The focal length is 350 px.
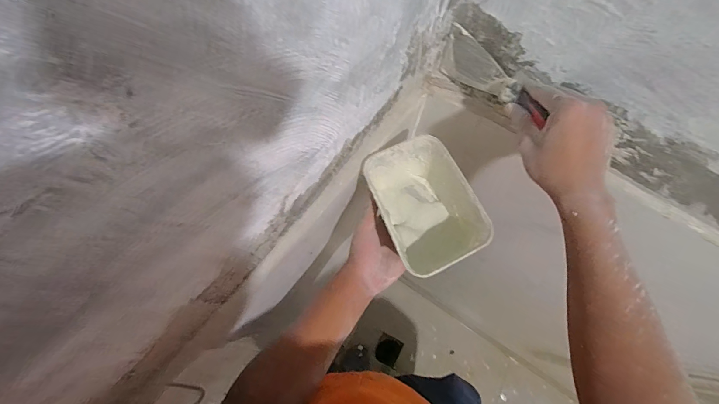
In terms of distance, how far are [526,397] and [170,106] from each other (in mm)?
1607

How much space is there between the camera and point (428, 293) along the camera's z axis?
1.423 metres

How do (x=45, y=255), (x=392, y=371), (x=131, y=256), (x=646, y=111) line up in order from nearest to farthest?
1. (x=45, y=255)
2. (x=131, y=256)
3. (x=646, y=111)
4. (x=392, y=371)

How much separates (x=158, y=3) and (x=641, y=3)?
38.3cm

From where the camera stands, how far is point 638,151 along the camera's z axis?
418 millimetres

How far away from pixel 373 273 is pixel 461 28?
327 mm

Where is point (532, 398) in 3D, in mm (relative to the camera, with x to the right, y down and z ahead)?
(667, 760, 1345)

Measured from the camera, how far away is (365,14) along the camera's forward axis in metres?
0.267

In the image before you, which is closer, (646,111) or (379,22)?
(379,22)

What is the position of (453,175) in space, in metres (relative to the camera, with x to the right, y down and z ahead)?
(0.125, -0.035, 0.465)

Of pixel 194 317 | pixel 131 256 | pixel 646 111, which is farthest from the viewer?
pixel 646 111

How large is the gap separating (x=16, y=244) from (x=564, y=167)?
1.341 ft

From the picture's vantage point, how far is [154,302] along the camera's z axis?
0.858 ft

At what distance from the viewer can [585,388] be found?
0.349m

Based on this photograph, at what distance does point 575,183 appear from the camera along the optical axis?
0.349 meters

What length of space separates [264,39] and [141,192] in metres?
0.106

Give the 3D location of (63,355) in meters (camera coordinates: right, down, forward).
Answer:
(-0.180, 0.093, 0.212)

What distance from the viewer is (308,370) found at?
459 millimetres

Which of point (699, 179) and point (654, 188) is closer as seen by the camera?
point (699, 179)

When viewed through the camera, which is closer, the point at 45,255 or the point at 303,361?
the point at 45,255

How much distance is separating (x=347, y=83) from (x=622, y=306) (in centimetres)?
32.5

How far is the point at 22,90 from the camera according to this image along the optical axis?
114mm

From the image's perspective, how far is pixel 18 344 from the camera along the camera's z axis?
6.95 inches
